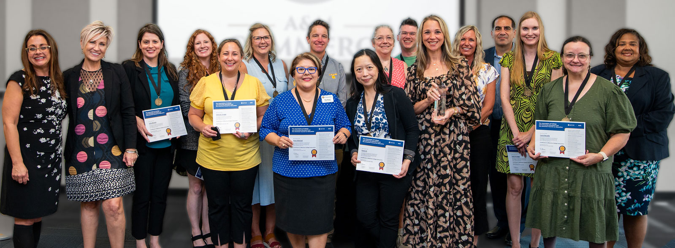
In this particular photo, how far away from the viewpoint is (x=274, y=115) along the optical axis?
8.44 ft

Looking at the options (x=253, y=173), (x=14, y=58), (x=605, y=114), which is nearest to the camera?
(x=605, y=114)

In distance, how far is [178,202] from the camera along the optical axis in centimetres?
501

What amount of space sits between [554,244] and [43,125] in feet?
11.3

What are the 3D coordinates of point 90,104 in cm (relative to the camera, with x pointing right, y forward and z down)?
(-153, 251, -12)

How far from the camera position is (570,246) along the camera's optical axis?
10.9ft

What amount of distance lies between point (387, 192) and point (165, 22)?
3.73m

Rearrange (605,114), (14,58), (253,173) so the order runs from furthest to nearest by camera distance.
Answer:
1. (14,58)
2. (253,173)
3. (605,114)

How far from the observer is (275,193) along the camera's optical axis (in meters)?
2.65

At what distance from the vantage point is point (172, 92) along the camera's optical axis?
9.56 ft

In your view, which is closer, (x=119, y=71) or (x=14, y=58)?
(x=119, y=71)

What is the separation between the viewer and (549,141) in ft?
7.88

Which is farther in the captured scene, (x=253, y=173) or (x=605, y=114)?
(x=253, y=173)

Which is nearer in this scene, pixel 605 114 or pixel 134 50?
pixel 605 114

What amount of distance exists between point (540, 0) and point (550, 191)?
125 inches

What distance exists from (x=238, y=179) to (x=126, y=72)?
3.56 ft

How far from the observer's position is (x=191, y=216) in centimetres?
314

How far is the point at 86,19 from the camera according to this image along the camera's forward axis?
489cm

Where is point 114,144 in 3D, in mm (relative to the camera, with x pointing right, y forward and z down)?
(-1420, 2588, 132)

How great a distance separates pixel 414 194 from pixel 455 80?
0.78m

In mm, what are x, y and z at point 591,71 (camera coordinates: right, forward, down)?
(1821, 2914, -379)

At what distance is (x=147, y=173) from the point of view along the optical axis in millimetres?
2840

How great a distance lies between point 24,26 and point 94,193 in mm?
3567
